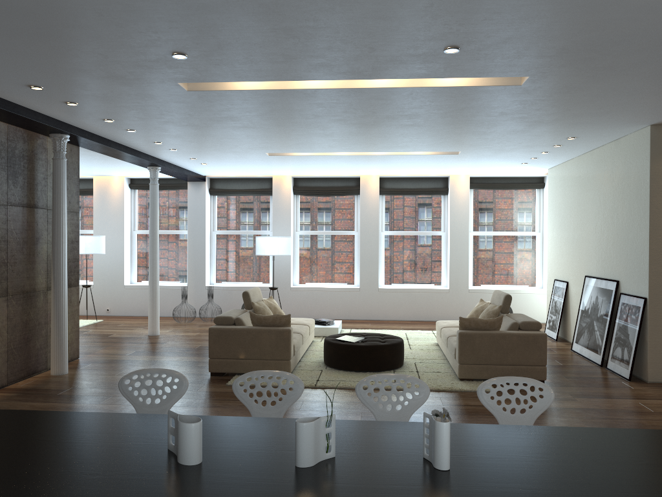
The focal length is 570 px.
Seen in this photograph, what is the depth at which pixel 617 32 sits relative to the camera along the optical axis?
12.3ft

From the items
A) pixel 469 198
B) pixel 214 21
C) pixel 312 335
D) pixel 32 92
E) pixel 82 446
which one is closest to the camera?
pixel 82 446

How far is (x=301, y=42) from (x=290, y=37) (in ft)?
0.40

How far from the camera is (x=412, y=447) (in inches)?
97.2

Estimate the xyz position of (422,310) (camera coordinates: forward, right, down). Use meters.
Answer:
(11.84, 1.89, 1.29)

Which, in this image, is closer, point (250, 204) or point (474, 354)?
point (474, 354)

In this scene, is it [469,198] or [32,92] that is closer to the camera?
[32,92]

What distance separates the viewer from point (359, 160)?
970 centimetres

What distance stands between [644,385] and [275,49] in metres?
5.55

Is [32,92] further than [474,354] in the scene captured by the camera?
No

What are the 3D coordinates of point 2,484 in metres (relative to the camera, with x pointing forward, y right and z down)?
(2.07, -1.19, 0.85)

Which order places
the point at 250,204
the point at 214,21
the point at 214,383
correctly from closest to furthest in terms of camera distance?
the point at 214,21 → the point at 214,383 → the point at 250,204

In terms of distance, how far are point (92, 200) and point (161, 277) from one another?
2.34 meters

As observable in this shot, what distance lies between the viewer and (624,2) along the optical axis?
330 centimetres

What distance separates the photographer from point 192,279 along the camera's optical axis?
12.2 m

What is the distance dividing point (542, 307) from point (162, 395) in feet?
32.1

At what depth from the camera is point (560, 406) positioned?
5.68 metres

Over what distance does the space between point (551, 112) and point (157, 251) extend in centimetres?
670

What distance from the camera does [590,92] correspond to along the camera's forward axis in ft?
17.2

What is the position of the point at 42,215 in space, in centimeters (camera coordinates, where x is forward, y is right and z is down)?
(699, -352, -40)

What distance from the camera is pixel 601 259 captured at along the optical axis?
8082 millimetres

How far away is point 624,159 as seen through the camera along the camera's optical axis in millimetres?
7359

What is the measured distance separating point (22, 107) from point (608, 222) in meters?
7.32
